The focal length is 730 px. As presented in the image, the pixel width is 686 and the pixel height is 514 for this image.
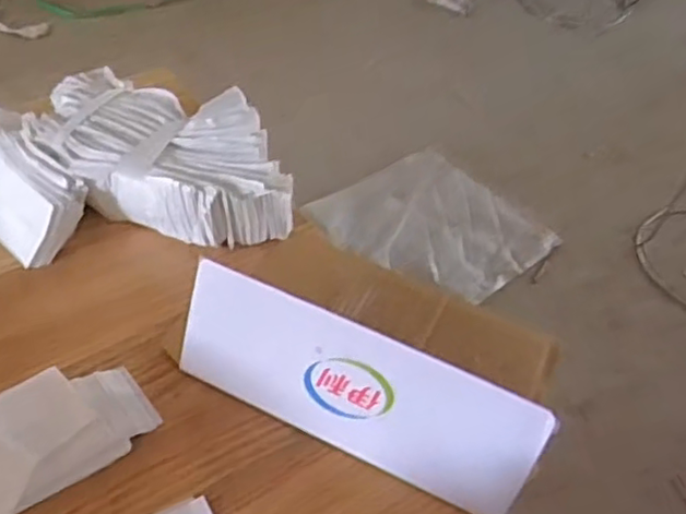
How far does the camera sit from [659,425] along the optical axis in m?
1.39

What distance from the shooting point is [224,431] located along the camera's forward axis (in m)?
0.67

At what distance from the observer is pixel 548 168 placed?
72.52 inches

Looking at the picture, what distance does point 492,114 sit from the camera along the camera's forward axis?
1970 mm

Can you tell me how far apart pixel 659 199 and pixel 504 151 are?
44.1cm

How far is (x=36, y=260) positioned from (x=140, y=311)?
0.14 metres

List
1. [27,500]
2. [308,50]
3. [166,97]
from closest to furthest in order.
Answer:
1. [27,500]
2. [166,97]
3. [308,50]

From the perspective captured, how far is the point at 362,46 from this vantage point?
2288 mm

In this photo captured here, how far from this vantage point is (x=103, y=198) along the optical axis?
2.641 ft

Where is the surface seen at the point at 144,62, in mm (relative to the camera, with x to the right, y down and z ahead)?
(-526, -514, 1909)

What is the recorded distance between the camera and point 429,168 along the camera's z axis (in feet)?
5.91

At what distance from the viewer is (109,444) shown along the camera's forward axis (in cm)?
62.6

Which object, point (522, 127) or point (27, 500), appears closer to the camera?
point (27, 500)

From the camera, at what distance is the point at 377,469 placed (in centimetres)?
66.0

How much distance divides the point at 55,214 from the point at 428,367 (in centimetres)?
43.9

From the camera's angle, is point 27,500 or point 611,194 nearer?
point 27,500

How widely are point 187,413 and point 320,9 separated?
6.431ft

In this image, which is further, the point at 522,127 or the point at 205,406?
the point at 522,127

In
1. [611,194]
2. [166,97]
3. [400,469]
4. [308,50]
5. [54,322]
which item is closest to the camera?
[400,469]

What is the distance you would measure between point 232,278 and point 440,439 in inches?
9.08

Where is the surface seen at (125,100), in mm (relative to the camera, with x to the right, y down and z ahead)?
(-267, -191, 878)

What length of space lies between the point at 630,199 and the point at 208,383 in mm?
1256

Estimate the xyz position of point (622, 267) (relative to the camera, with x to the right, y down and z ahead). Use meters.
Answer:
(0.617, 0.026, 1.670)
